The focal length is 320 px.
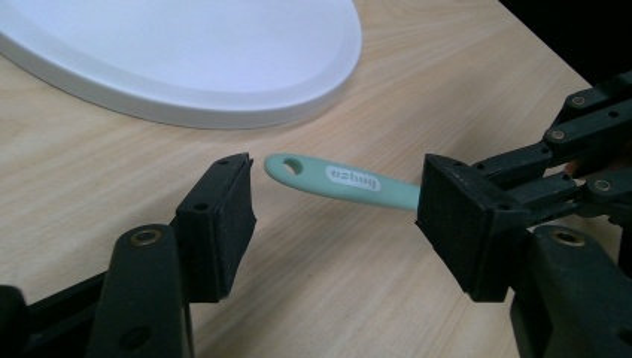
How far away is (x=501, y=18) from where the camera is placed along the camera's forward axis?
0.386m

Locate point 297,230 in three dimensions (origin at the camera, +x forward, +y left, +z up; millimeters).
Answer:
(134, 7, -22)

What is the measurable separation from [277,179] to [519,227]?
0.062 meters

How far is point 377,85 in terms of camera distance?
0.210 meters

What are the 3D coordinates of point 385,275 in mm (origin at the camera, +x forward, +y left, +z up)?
(140, -31, -42)

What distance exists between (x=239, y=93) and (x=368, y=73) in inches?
4.05

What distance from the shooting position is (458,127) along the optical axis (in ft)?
0.736

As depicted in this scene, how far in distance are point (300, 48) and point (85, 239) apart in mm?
136

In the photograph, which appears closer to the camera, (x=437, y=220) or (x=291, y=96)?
(x=437, y=220)

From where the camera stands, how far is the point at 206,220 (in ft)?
0.230

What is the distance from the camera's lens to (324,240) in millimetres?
136

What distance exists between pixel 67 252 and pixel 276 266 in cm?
6.7

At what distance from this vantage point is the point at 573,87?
1.202 feet

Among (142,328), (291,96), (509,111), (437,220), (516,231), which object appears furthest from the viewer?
(509,111)

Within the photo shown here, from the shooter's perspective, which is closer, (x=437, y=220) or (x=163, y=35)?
(x=437, y=220)

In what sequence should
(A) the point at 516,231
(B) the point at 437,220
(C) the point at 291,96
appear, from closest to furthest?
(A) the point at 516,231, (B) the point at 437,220, (C) the point at 291,96

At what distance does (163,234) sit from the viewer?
0.225 feet

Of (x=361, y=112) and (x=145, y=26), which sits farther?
(x=361, y=112)

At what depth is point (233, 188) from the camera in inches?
3.22

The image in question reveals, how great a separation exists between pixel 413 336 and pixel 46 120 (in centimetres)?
16.2

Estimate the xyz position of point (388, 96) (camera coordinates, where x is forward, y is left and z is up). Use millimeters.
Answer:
(210, -48, 53)

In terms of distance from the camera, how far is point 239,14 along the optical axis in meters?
0.172

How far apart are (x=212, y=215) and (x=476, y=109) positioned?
23.9 centimetres
